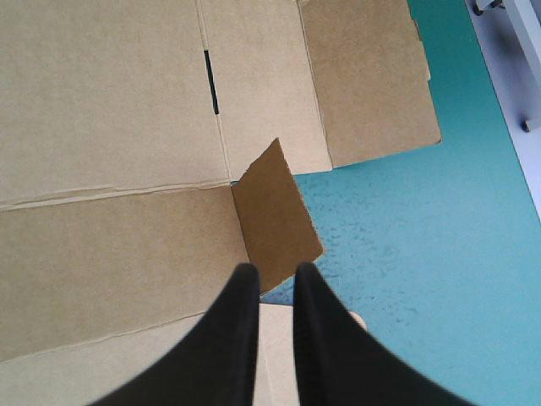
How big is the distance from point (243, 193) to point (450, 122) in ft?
0.905

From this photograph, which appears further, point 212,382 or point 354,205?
point 354,205

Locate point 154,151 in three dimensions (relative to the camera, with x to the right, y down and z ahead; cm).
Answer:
(-9.1, -2.5, 32.9)

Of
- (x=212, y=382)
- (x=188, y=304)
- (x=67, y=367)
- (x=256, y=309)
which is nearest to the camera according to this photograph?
(x=212, y=382)

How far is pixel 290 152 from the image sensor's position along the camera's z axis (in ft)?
1.246

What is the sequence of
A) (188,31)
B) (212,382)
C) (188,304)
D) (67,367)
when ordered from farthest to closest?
(188,31) → (188,304) → (67,367) → (212,382)

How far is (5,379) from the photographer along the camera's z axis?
261 mm

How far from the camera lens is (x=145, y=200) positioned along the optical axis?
318 mm

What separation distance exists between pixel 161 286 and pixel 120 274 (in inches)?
1.18

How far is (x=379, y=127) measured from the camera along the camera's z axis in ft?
1.186

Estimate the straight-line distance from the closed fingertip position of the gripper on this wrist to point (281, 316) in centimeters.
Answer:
23.3

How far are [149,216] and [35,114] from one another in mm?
107

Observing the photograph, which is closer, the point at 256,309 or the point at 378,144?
the point at 256,309

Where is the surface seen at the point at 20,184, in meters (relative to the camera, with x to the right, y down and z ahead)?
(-0.170, 0.001, 0.287)

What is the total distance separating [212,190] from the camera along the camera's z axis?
13.46 inches

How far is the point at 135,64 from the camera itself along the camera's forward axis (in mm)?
337

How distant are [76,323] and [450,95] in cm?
43.6

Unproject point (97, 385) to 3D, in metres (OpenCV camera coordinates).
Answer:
(-0.114, 0.134, 0.280)

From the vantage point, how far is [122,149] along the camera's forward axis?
320 mm

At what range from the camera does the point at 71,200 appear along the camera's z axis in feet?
0.977

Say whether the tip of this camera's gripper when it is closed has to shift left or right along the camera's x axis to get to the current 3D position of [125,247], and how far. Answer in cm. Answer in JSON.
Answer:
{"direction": "left", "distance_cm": 10.6}

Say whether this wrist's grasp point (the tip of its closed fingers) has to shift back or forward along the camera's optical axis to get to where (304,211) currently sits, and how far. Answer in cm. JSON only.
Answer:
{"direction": "forward", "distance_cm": 14.1}

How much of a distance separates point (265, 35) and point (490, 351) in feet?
1.252

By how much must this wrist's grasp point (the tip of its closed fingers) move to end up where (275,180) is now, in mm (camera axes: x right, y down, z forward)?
(3, -34, 165)

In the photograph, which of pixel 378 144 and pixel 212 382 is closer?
pixel 212 382

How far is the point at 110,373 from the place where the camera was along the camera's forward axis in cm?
28.5

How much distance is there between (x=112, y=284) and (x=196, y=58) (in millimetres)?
196
